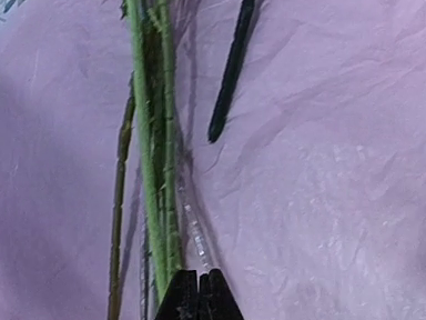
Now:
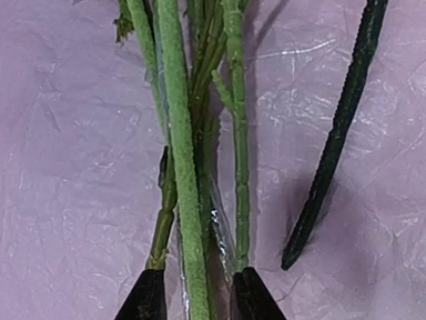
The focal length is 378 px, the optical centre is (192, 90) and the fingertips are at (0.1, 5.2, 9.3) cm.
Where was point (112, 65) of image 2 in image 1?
[119, 33]
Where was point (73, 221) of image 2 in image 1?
[91, 130]
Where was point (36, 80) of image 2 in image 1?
[77, 52]
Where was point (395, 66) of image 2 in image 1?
out of view
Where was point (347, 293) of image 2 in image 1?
[250, 155]
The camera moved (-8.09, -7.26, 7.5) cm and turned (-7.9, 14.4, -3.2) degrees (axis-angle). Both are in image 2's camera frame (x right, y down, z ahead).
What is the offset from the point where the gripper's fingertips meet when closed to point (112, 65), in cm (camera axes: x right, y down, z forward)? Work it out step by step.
Match in image 1: (119, 33)
Lens distortion: small
Corrected for the turn = (119, 33) rotated by (7.9, -14.4, 3.2) degrees = (14, -37)
Disparity in y = -37 - 65 = -102 px
Pixels from centre = -37 - 90 = -127 px
Depth = (focal length * move down - pixels from centre * move ahead) / disparity = (378 * (-7.26) - (-127) * 7.5) / (-102) = (-2744.28 - (-952.5)) / (-102) = -1791.78 / (-102) = 17.6 cm
Right of the camera = (x - centre x) * depth / focal length = (112 - 192) * 17.6 / 378 = -3.7 cm
Down from the camera = (y - centre y) * depth / focal length = (65 - 90) * 17.6 / 378 = -1.2 cm
Offset = (right, down, depth) - fingertips = (-3.7, -1.2, 17.6) - (0.1, 5.2, 9.3) = (-3.8, -6.4, 8.3) cm
Is that point where the fingertips would close? no
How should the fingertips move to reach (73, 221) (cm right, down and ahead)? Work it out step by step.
Match in image 1: (91, 130)
Lens distortion: significant, but it mostly cancels in the depth
Corrected for the turn = (91, 130) rotated by (7.9, -14.4, 3.2) degrees = (-21, 70)
Disparity in y = 70 - 221 = -151 px
Pixels from centre = 70 - 90 = -20 px
Depth = (focal length * move down - pixels from centre * move ahead) / disparity = (378 * (-7.26) - (-20) * 7.5) / (-151) = (-2744.28 - (-150)) / (-151) = -2594.28 / (-151) = 17.2 cm
Right of the camera ~ -5.8 cm
Down from the camera ~ 6.5 cm
Offset = (right, down, depth) - fingertips = (-5.8, 6.5, 17.2) - (0.1, 5.2, 9.3) = (-5.9, 1.3, 7.9) cm
Is that point where the fingertips would close? no
